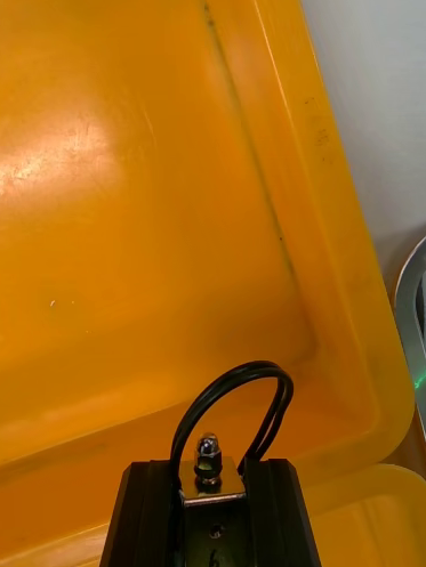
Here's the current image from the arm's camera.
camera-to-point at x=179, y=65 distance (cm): 20.2
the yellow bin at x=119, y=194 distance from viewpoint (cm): 21.5
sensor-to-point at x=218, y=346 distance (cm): 23.7
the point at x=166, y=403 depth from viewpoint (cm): 24.3
